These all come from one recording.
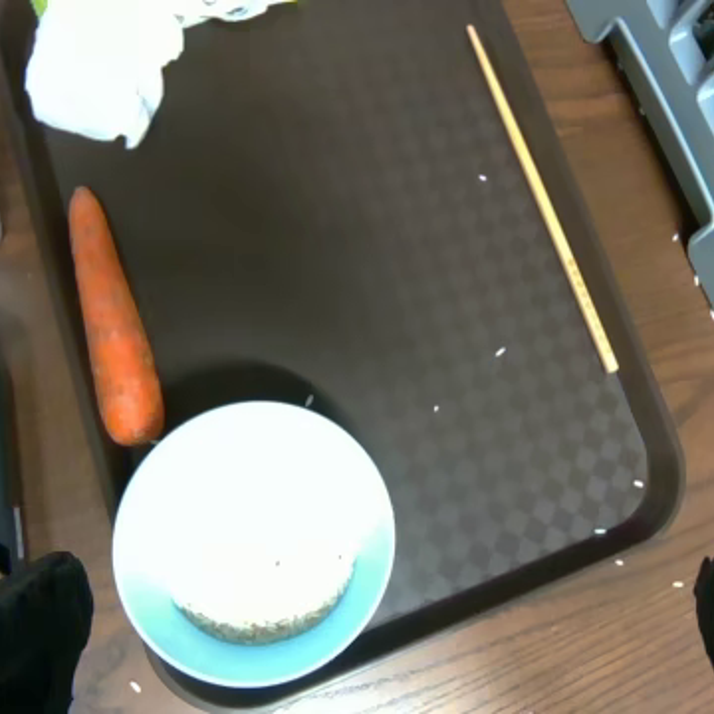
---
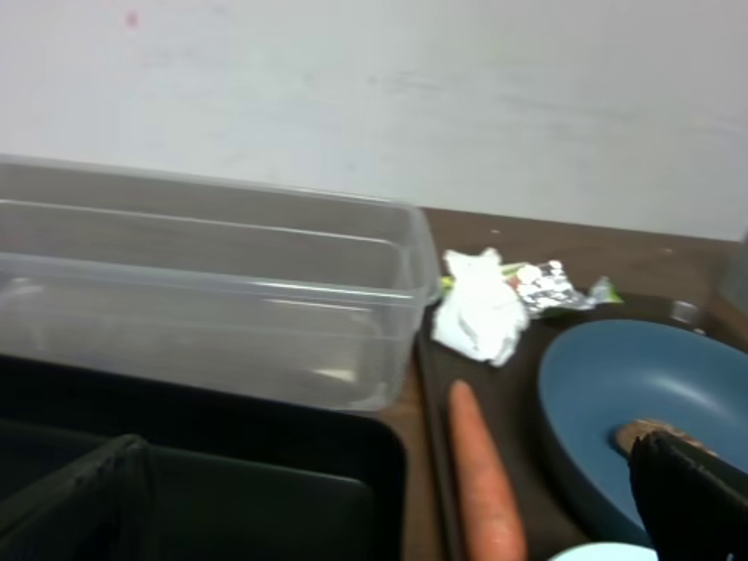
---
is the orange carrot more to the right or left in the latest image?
right

